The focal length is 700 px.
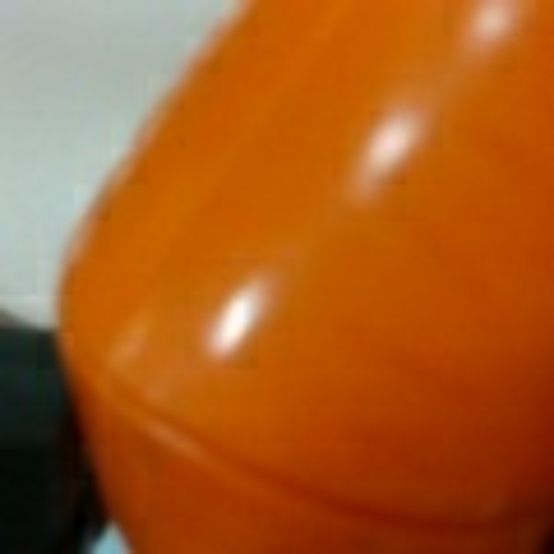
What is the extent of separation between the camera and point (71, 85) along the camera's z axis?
0.155 m

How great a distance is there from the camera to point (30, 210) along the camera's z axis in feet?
0.533

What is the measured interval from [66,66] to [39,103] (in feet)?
0.034

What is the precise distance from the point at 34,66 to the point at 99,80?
0.044ft

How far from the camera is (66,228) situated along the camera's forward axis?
16.5 centimetres

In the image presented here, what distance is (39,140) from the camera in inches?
6.22

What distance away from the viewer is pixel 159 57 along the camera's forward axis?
6.02 inches

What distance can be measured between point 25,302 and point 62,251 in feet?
0.054

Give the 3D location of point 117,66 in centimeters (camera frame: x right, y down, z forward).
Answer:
(-4.0, -5.0, 15.4)

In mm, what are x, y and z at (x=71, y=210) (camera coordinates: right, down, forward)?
(-53, -21, 164)

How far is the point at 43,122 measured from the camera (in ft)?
0.514

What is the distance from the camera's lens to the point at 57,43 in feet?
0.497

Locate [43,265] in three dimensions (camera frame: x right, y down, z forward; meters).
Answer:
(-0.061, -0.008, 0.167)

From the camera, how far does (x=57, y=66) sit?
153 mm

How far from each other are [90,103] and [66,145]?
0.036 ft

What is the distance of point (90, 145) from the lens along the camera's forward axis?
0.160 meters

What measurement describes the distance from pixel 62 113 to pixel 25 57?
1.3 centimetres
